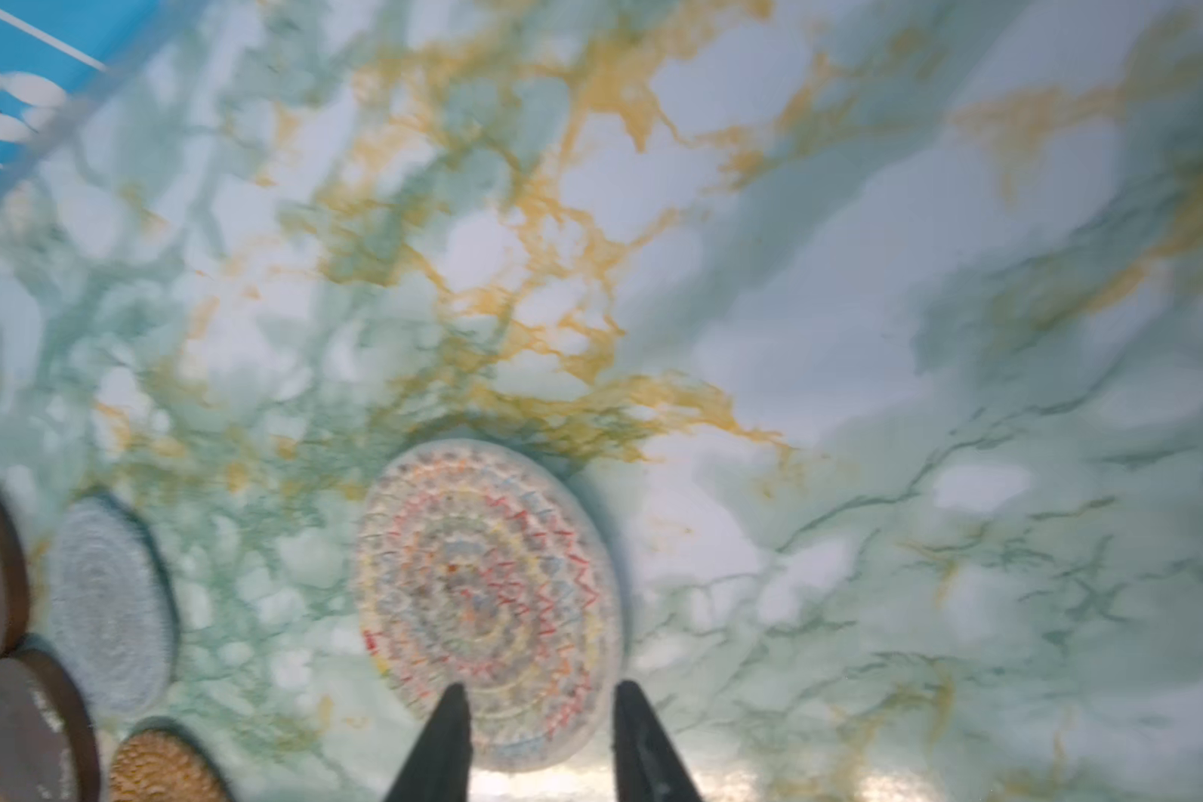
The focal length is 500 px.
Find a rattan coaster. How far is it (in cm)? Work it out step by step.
Position in the image: (485, 570)
Endpoints: (451, 439), (525, 769)
Size in the image = √((525 − 451)² + (769 − 439)²) = 338 px
Physical size ≈ 10.7 cm
Distance = focal length × physical size / size in the image = 500 × 10.7 / 338 = 15.8 cm
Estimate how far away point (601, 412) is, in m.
0.153
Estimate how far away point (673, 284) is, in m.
0.142
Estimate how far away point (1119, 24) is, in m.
0.103
